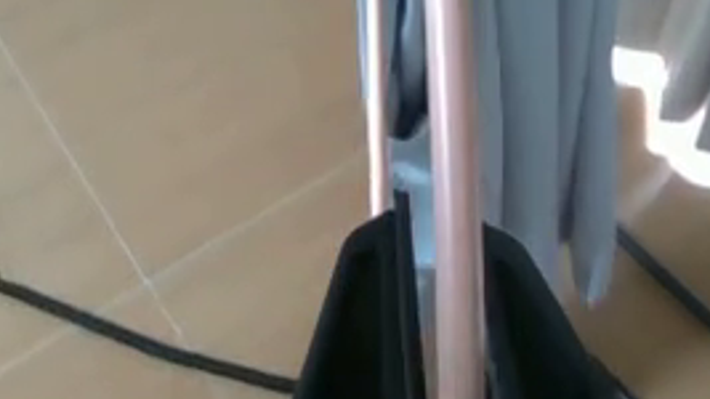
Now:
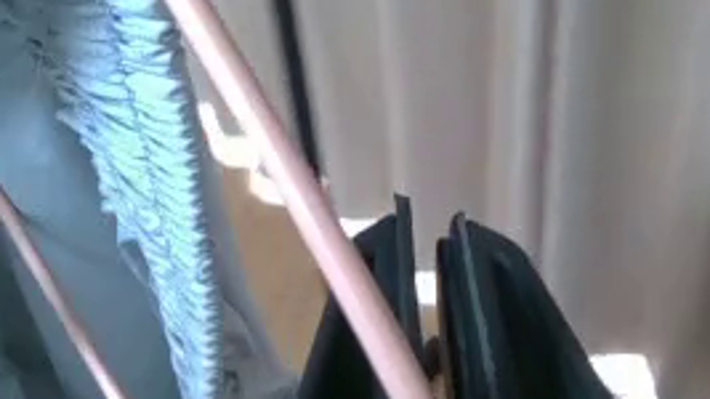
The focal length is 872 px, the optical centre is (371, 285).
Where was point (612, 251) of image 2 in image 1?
out of view
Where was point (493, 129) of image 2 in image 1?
out of view
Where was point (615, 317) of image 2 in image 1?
out of view
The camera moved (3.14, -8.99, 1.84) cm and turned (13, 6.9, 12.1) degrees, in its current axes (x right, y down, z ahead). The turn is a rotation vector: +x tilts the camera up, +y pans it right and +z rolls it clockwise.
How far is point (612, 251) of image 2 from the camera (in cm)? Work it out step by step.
Match in image 1: out of view, so can't triangulate
Estimated depth ≈ 100.5 cm
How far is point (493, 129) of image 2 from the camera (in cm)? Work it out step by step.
Match in image 1: out of view, so can't triangulate
Estimated depth ≈ 98.8 cm
